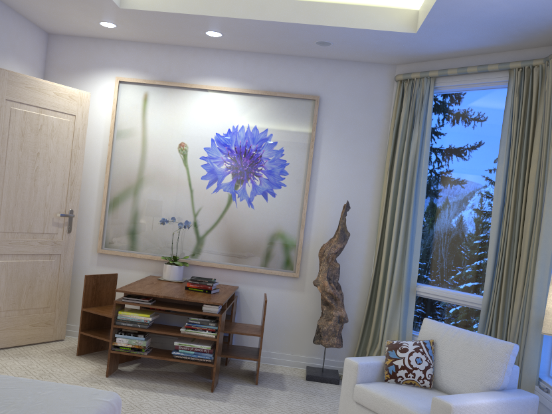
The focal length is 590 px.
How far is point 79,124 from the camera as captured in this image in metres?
4.64

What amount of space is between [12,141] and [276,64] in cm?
211

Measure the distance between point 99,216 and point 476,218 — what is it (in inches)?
116

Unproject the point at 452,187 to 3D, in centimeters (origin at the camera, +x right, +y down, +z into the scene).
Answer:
(129, -14, 437)

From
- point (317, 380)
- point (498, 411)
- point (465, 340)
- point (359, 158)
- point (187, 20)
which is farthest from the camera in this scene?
point (359, 158)

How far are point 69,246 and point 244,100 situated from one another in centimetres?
184

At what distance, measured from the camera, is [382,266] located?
4.56 meters

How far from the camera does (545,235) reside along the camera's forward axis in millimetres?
3525

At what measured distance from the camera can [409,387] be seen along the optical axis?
327 centimetres

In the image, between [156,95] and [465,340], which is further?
[156,95]

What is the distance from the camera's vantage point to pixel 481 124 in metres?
4.25

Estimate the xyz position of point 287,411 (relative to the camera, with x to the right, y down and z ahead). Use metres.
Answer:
(0.08, 1.29, 3.69)

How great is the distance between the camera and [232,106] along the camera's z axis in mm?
4790

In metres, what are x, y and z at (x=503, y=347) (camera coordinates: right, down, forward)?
(1.19, 0.74, 3.11)

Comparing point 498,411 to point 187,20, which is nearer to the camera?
point 498,411

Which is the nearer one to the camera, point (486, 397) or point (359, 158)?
point (486, 397)

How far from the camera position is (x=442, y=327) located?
3451 millimetres

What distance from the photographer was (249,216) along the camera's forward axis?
4.77 metres

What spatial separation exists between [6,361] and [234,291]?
5.49 feet

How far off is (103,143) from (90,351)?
5.56ft

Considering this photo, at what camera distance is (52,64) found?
16.0 ft

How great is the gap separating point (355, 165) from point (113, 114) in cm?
203

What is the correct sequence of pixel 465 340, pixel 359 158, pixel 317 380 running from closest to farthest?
pixel 465 340 < pixel 317 380 < pixel 359 158
